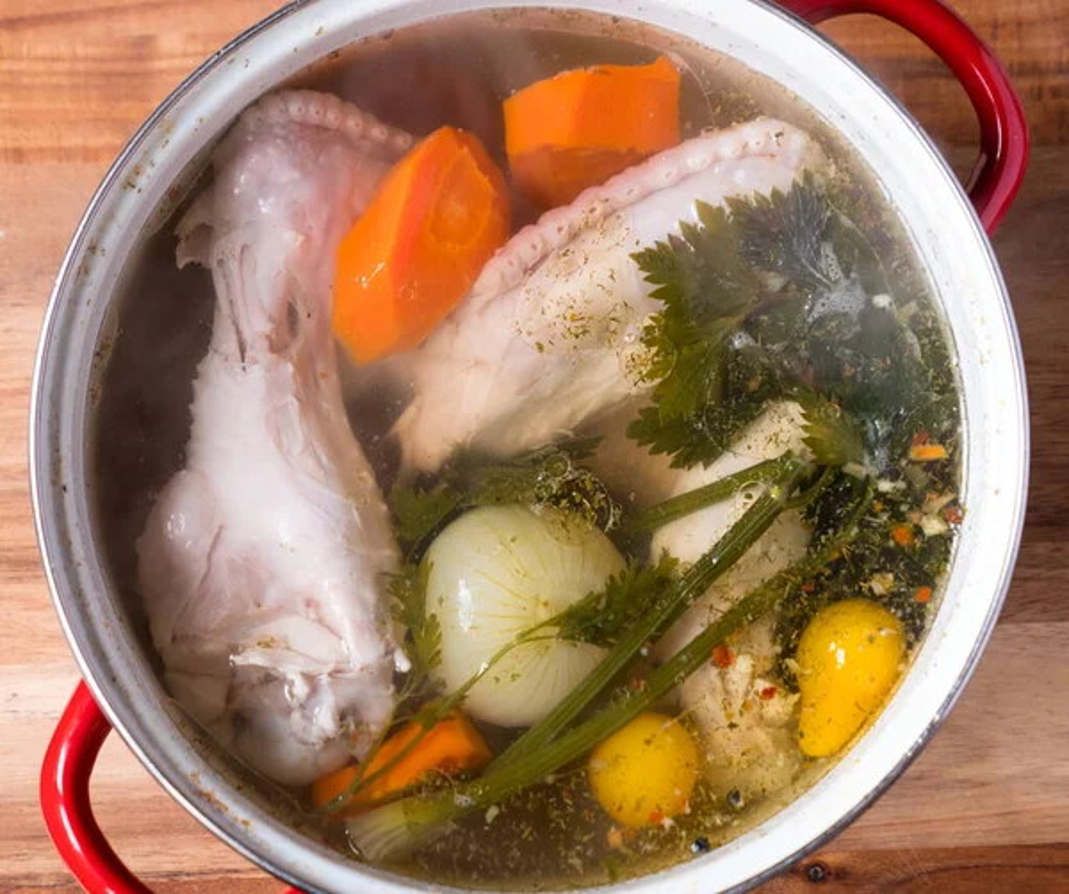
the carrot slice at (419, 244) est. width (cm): 3
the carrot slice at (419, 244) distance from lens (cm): 44
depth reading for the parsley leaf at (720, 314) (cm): 43
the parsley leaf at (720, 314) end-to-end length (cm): 8
